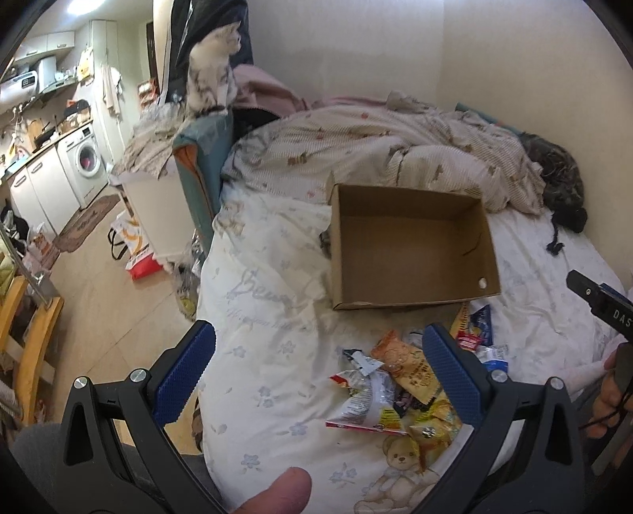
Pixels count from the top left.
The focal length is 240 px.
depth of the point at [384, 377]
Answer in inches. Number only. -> 10.7
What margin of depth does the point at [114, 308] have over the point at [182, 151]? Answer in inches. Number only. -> 16.1
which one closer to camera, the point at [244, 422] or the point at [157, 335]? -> point at [244, 422]
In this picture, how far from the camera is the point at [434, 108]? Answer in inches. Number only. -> 46.1
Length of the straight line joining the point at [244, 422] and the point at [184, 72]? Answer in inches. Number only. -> 47.1
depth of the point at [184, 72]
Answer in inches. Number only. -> 28.0
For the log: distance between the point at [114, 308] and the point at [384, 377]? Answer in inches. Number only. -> 48.6
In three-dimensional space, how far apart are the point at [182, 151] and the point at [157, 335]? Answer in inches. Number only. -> 29.5
